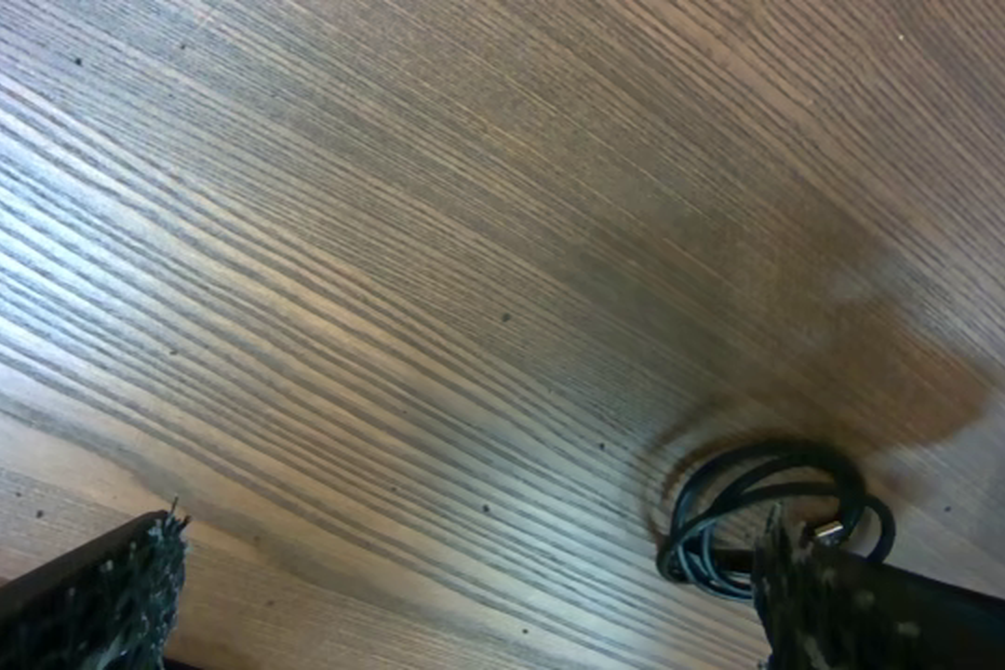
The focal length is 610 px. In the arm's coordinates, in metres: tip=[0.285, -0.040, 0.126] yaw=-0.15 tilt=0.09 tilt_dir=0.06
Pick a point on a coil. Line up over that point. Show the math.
Coil: pixel (773, 507)
Going straight down, the gripper lands at: (441, 266)
Error right in the image ≈ 0.159 m
Error up in the image ≈ -0.125 m
Image right, in the arm's axes = (cos(yaw), sin(yaw)) = (cos(-0.15), sin(-0.15)) = (0.989, -0.149)
Image up, in the arm's axes = (-sin(yaw), cos(yaw)) = (0.149, 0.989)
Move = error right × image right + error up × image up = 0.159 × (0.989, -0.149) + (-0.125) × (0.149, 0.989) = (0.139, -0.147) m
Goal = tip + move = (0.285, -0.040) + (0.139, -0.147) = (0.424, -0.187) m
Distance to move = √(0.139² + (-0.147)²) = 0.202 m
Lined up already (within 0.02 m)? 0.202 ≥ 0.02, so no
